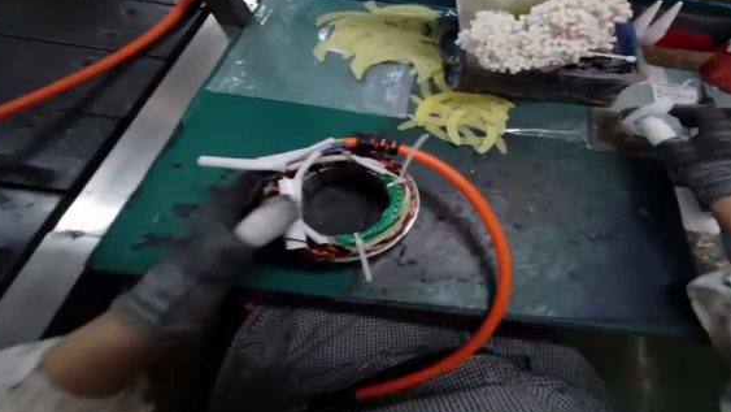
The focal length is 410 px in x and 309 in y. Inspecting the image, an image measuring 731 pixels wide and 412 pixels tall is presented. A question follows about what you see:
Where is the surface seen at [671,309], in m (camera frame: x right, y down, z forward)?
(0.265, 0.120, 0.341)

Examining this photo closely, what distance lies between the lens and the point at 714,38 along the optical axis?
15.79 inches

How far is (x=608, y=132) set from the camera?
392 mm

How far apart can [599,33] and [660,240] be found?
262mm

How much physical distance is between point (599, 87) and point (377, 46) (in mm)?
255

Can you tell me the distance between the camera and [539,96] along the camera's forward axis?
402 mm

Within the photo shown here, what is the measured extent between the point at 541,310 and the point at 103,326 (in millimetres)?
303

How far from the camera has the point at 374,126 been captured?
0.407m

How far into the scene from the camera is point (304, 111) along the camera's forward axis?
41.7 centimetres

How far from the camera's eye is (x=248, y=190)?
312 millimetres

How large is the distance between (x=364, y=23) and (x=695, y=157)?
392 mm

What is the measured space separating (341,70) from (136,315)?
335 millimetres

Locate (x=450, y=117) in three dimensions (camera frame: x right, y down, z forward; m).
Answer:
(0.088, -0.122, 0.403)

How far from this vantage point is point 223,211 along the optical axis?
0.972 ft

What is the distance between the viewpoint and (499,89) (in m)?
0.398

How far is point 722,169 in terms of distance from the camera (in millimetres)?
289

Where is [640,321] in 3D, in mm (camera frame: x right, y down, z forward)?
(234, 130, 340)

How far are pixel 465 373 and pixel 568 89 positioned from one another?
0.385 m
